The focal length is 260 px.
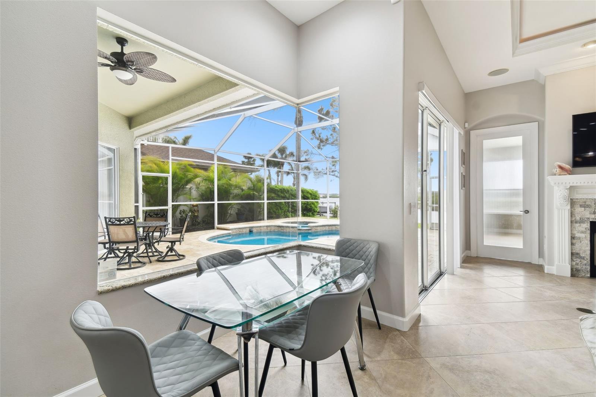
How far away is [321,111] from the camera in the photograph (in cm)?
320

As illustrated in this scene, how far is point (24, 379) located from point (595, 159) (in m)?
6.42

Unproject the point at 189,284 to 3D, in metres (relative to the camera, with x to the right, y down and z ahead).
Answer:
(-0.67, 0.53, 1.60)

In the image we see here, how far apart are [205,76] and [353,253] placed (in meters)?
2.20

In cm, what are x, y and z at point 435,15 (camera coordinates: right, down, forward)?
(158, -210, 298)

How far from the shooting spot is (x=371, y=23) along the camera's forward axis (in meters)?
2.59

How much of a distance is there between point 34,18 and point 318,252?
2952 mm

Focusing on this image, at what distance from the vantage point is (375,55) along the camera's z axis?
8.35 feet

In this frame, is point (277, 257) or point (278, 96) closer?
point (277, 257)

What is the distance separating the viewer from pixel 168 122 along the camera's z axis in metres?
2.12

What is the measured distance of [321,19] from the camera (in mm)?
3117

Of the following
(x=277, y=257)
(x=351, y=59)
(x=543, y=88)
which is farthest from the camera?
(x=543, y=88)

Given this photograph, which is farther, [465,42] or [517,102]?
[517,102]

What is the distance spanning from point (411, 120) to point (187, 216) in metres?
2.30

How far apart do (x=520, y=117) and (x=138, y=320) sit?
6.37m

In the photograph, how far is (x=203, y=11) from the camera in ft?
7.36

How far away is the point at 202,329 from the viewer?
2.29m

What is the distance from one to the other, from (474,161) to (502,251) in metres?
1.81

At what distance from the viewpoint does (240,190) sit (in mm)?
2922

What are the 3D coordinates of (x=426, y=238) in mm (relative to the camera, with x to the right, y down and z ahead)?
(1632, 505, 3293)

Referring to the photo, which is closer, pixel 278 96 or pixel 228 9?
pixel 228 9

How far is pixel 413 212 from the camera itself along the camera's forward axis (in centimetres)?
261

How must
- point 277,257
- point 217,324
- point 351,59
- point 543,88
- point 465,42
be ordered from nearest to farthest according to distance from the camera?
point 217,324 < point 277,257 < point 351,59 < point 465,42 < point 543,88
